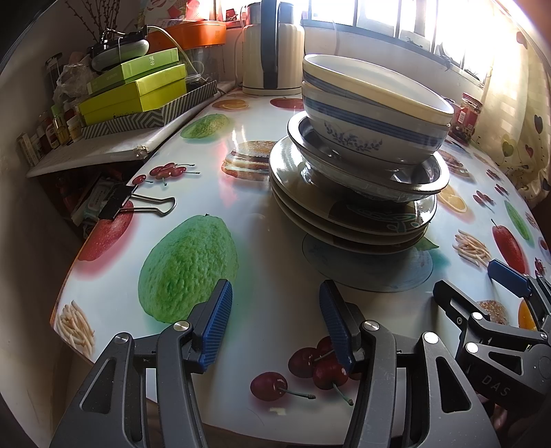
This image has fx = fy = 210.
Between point (177, 116) and point (137, 279), the lens is nearest to point (137, 279).
Point (201, 190) has a depth from the camera of 18.8 centimeters.
Point (208, 107) is at a depth of 34.5 centimeters.
In the real scene, point (208, 107) and point (245, 262) are separated by 34.8 centimeters, point to point.
Out of point (194, 115) and point (339, 195), closest to the camera is point (339, 195).
Point (245, 262) has a depth from the camera of 14.0 centimeters.
Measured point to point, point (137, 279) and point (194, 115) are 38.2 centimeters apart.
